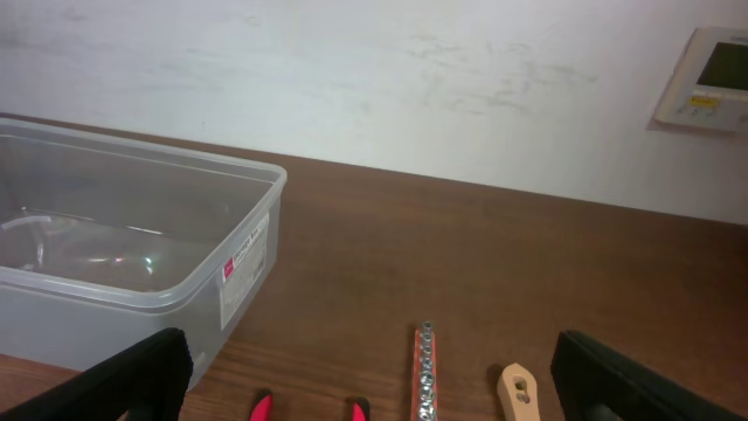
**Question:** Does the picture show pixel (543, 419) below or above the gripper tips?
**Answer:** In the picture, pixel (543, 419) is below the gripper tips.

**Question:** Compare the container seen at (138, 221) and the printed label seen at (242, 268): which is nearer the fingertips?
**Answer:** Between the container seen at (138, 221) and the printed label seen at (242, 268), my fingertips are closest to the printed label.

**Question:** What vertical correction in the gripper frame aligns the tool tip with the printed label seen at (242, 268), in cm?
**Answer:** The TCP, moving up or down in gripper coordinates to center on the printed label seen at (242, 268), needs to go 8.4 centimeters down.

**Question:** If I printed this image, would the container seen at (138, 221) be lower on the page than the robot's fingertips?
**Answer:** No.

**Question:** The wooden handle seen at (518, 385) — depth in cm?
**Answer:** The wooden handle seen at (518, 385) is at a depth of 28.2 centimeters.

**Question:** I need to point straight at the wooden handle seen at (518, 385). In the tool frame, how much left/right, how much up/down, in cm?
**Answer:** The alignment correction needed for the wooden handle seen at (518, 385) in the end effector's frame is 11.0 centimeters right and 16.6 centimeters down.

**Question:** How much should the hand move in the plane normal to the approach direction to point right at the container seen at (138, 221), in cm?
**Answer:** The sideways and vertical offset from the gripper's axis to the container seen at (138, 221) is 25.1 centimeters left and 10.9 centimeters down.

